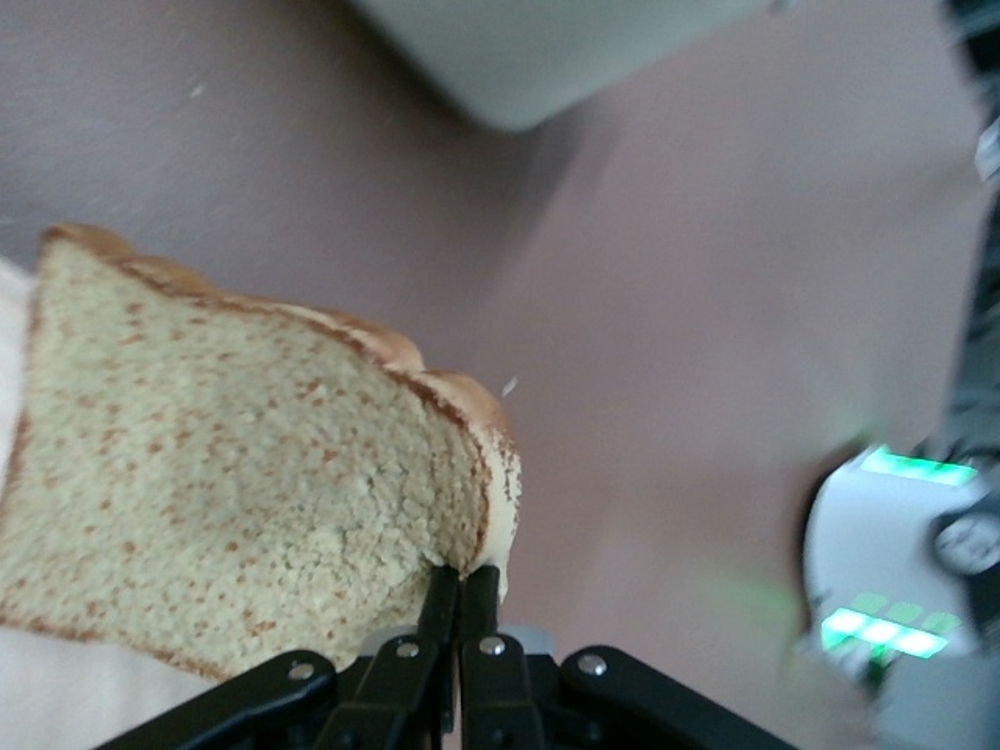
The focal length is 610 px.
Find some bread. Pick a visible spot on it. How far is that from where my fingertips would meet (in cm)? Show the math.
Where the fingertips would meet: at (463, 597), depth ≈ 16.4 cm
Bread: at (244, 475), depth ≈ 16.5 cm
Ahead = object depth - fingertip depth = 16.5 - 16.4 = 0.1 cm
Right of the fingertips ≈ -6.0 cm
Down from the fingertips ≈ -3.3 cm
Straight-line distance = √(ahead² + right² + down²) = √(0.1² + (-6.0)² + (-3.3)²) = 6.8 cm
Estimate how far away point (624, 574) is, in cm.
38.0
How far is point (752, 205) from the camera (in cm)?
47.6
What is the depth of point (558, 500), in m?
0.347
